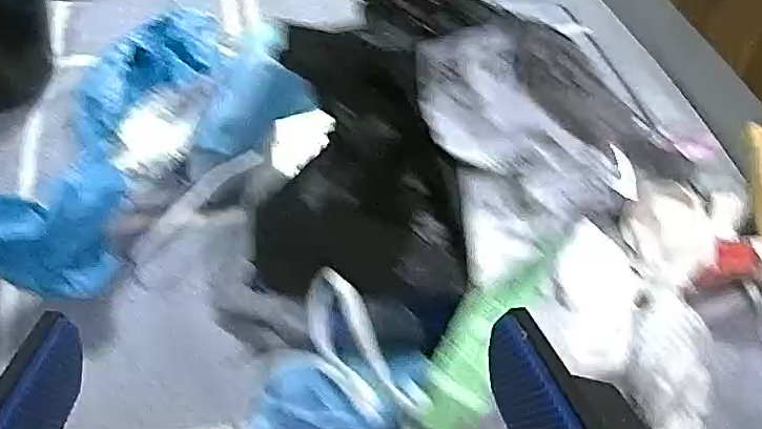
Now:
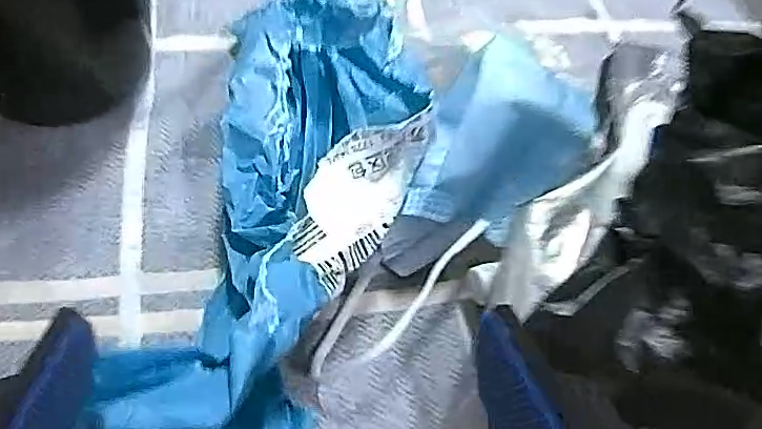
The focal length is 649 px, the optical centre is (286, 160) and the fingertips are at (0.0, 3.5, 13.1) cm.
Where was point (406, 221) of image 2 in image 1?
[203, 154]
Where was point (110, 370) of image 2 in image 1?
out of view
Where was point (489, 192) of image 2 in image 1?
[259, 133]
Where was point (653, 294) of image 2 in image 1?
[330, 163]
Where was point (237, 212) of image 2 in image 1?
[86, 149]
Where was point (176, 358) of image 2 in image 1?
[18, 203]
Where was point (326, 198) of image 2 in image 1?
[134, 131]
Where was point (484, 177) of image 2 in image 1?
[255, 122]
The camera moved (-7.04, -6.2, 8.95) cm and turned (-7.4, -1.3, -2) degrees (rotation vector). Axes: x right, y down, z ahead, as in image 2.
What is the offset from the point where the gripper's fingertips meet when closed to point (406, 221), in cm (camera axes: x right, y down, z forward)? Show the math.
Match in image 1: (203, 154)
Lens distortion: small
Corrected for the turn = (203, 154) rotated by (7.4, 1.3, 2) degrees = (219, 67)
Disparity in x = 219 − 406 = -187 px
Pixels from centre = 219 − 286 = -67 px
Depth = (focal length × move right − pixels from centre × move ahead) / disparity = (649 × (-7.04) − (-67) × 8.95) / (-187) = (-4568.96 − (-599.65)) / (-187) = -3969.31 / (-187) = 21.2 cm
Right of the camera = (x − centre x) × depth / focal length = (406 − 286) × 21.2 / 649 = 3.9 cm
Down from the camera = (y − centre y) × depth / focal length = (221 − 160) × 21.2 / 649 = 2.0 cm
From the fingertips = (right, down, depth) − fingertips = (3.9, 2.0, 21.2) − (0.0, 3.5, 13.1) = (3.9, -1.5, 8.1) cm
If I closed now, would that point be between the fingertips? no
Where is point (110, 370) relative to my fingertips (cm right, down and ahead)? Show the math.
Match in image 1: out of view, so can't triangulate
Depth ≈ 13.7 cm
Right of the camera ≈ -4.0 cm
Down from the camera ≈ 4.7 cm
From the fingertips = (right, down, depth) − fingertips = (-4.0, 4.7, 13.7) − (0.0, 3.5, 13.1) = (-4.0, 1.2, 0.6) cm
If I closed now, would that point be between the fingertips? maybe
